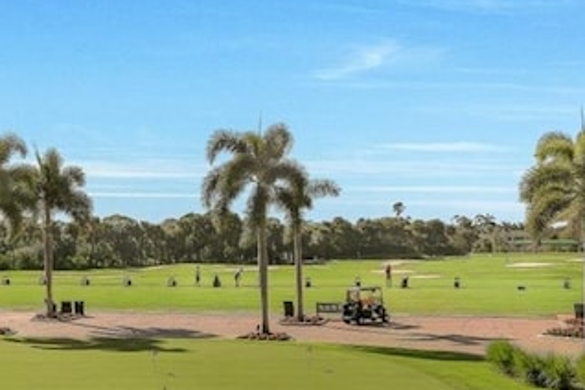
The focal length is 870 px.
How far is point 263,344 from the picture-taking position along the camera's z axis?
29750mm

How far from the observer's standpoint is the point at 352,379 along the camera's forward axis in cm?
2041

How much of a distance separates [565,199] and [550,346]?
16.5 feet

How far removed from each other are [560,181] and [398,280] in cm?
4630

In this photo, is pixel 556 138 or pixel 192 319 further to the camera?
pixel 192 319

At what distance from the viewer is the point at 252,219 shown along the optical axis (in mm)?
37005

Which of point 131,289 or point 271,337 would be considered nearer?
point 271,337

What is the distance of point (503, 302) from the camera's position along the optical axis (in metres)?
52.4

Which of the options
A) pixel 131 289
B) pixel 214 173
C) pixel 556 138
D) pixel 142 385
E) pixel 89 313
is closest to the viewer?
pixel 142 385

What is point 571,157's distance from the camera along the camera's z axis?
99.4 ft

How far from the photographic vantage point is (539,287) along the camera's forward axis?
67373mm

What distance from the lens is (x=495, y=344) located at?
2380cm

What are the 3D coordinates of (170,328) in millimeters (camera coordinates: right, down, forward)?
(-5021, 5475, 35358)

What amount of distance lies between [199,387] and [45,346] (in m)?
12.1

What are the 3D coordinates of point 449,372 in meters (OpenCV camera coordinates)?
(4.03, 4.59, 22.80)

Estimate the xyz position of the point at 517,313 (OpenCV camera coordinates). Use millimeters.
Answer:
(11283, 6000, 44887)

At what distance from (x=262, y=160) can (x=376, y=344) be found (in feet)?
34.6

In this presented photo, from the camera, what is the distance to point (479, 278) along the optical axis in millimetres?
78090

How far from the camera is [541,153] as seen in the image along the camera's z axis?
102 feet

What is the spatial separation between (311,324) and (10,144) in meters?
15.9

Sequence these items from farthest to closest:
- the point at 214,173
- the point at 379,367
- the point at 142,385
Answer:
the point at 214,173
the point at 379,367
the point at 142,385

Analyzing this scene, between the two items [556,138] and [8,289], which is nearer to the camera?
[556,138]

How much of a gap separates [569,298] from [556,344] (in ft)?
90.6
